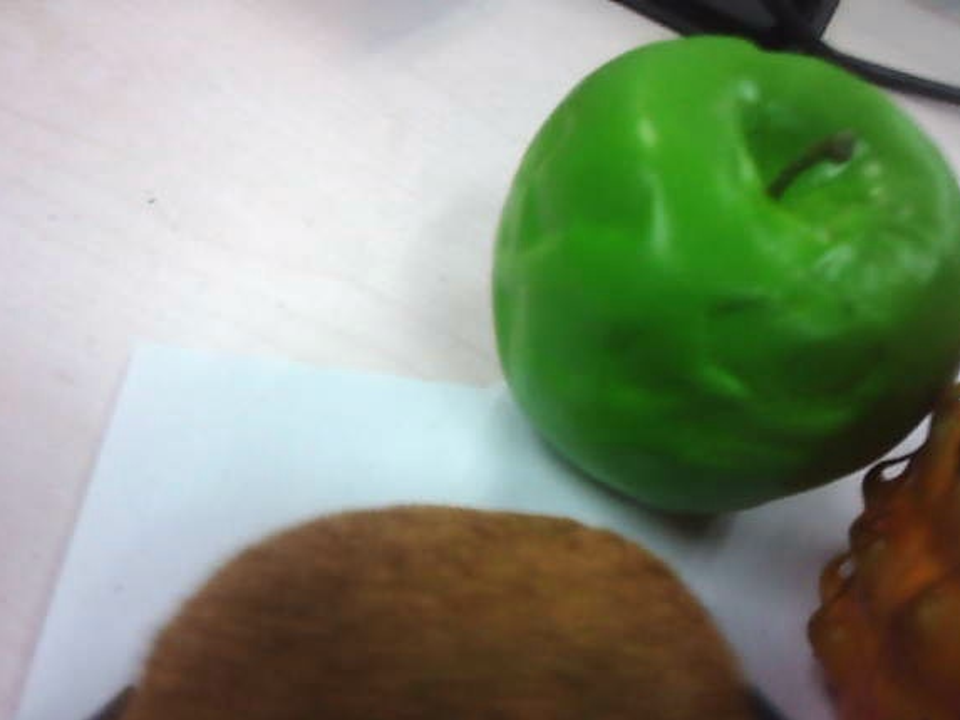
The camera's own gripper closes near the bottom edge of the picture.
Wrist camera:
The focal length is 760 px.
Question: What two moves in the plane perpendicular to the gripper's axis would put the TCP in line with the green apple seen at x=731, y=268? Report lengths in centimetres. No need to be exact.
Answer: Move 4 cm right and 4 cm up.

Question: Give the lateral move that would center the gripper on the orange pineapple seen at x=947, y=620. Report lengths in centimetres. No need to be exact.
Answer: 6 cm right.

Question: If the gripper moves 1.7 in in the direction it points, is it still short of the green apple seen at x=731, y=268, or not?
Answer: no

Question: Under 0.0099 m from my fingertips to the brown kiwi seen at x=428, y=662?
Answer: no

